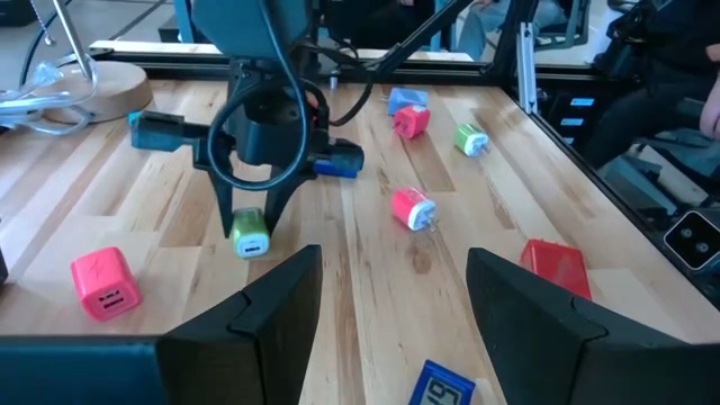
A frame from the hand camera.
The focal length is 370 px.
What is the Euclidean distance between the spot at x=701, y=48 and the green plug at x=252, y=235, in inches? That's roughly 31.9 in.
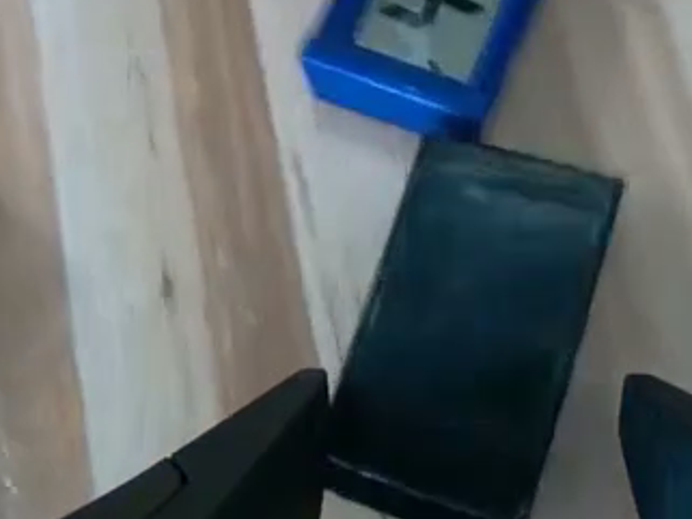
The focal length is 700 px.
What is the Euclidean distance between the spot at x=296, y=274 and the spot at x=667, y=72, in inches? That's roughly 3.2 in.
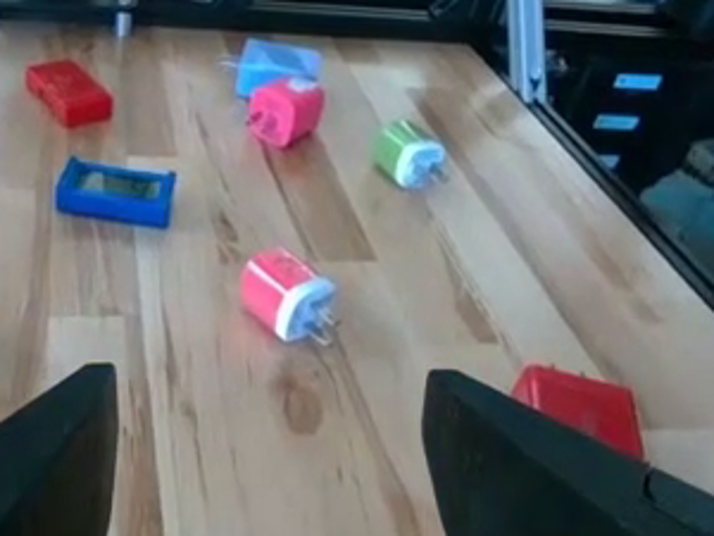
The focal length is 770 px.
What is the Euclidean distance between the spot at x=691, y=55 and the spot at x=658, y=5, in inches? That's roughly 2.7 in.
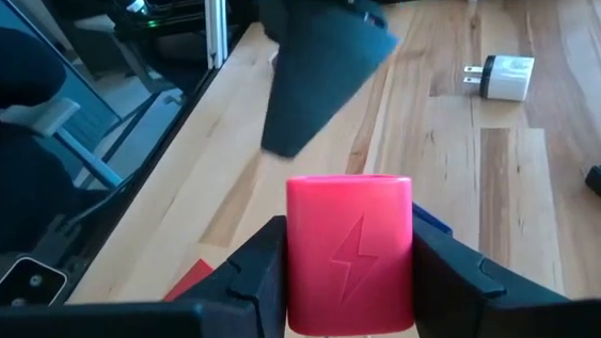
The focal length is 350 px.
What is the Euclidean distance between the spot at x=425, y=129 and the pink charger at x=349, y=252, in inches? That's roughly 9.2 in.
